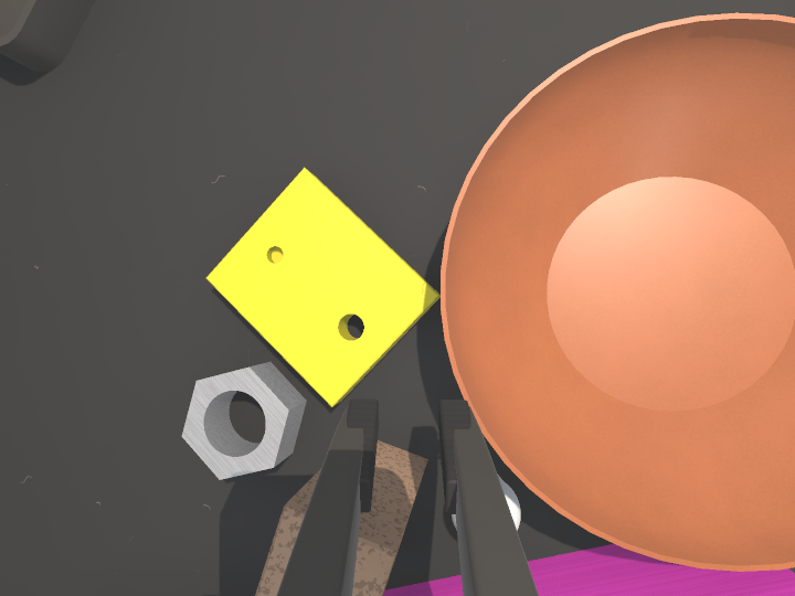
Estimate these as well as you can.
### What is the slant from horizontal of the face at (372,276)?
0 degrees.

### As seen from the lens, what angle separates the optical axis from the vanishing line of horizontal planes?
81 degrees.

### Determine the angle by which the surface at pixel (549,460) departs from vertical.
36 degrees.

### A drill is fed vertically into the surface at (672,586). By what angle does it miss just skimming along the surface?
0 degrees.

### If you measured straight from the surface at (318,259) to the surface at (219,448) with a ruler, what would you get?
0.08 meters.

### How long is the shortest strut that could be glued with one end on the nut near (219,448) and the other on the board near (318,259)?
0.01 meters.

